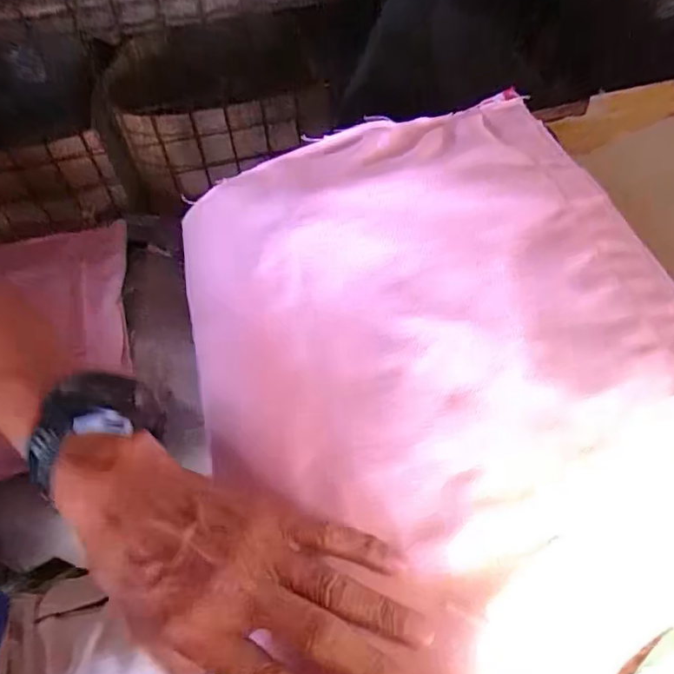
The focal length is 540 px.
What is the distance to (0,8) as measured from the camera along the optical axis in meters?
0.730

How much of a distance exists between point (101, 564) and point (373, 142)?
32.7 centimetres

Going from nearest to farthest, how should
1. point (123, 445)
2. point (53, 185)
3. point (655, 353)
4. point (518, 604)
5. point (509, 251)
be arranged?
point (518, 604) < point (123, 445) < point (655, 353) < point (509, 251) < point (53, 185)

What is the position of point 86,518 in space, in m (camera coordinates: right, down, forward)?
(-0.118, 0.087, 0.253)

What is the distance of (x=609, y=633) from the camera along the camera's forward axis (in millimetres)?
234

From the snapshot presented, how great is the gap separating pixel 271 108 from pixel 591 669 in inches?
37.38

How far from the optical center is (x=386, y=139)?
16.12 inches

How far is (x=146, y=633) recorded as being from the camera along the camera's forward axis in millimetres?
233

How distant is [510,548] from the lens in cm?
25.5

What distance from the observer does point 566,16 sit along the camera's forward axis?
1139 mm

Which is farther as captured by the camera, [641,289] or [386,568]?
[641,289]

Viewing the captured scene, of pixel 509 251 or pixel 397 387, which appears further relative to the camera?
pixel 509 251

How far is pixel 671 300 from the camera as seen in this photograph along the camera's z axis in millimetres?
321

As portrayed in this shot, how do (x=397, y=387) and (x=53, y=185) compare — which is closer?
(x=397, y=387)

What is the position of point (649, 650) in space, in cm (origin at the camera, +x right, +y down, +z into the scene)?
(14.1, 14.2, 22.7)

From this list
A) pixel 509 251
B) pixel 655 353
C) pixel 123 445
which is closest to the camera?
pixel 123 445

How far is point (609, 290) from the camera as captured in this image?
12.88 inches

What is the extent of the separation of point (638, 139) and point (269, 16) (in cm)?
59.5

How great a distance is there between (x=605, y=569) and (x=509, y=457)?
0.228ft

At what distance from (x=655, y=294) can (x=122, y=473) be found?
0.315 m

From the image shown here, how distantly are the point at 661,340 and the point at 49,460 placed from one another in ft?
1.089

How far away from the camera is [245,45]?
87.9 cm

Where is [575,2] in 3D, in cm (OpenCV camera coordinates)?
(47.4, -65.4, 111.4)
